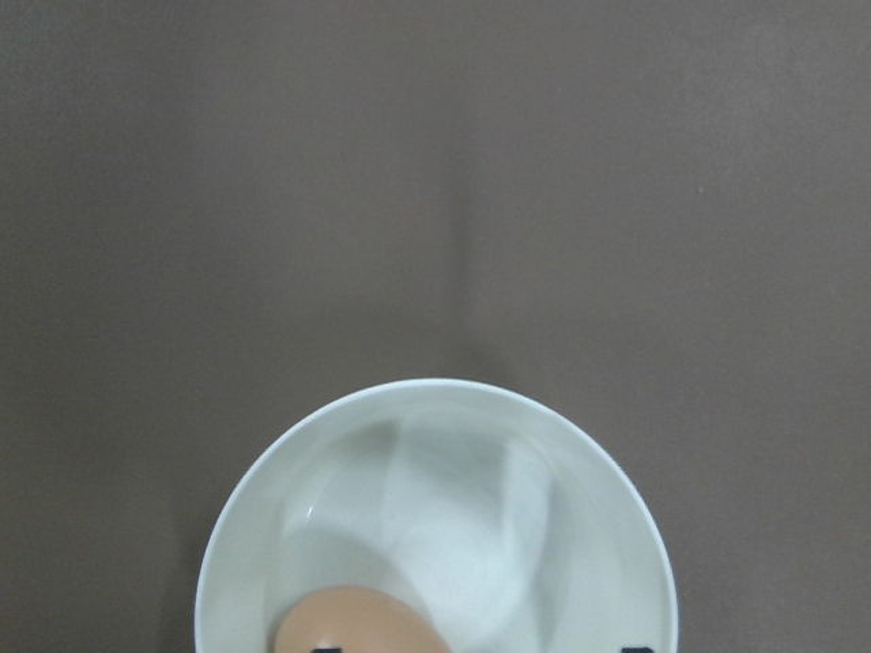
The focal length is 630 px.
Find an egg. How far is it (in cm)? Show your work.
Pixel: (361, 623)
Opposite edges: (282, 619), (425, 619)
Apparent size = 425 - 282 = 143 px
Actual size ≈ 4.3 cm
Distance = focal length · actual size / apparent size = 630 · 4.3 / 143 = 18.9 cm
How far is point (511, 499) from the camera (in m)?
0.201
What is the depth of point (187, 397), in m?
0.204
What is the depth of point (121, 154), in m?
0.209
